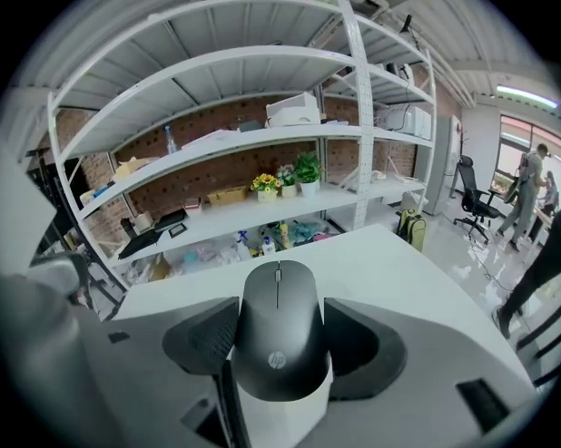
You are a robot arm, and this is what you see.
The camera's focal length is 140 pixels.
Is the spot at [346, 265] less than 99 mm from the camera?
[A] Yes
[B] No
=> [B] No
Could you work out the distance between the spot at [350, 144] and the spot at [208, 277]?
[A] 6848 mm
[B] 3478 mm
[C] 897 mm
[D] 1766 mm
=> [D] 1766 mm
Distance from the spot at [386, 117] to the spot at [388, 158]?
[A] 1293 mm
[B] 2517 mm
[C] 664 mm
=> [C] 664 mm
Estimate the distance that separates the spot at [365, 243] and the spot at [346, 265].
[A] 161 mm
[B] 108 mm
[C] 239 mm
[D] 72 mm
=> [D] 72 mm
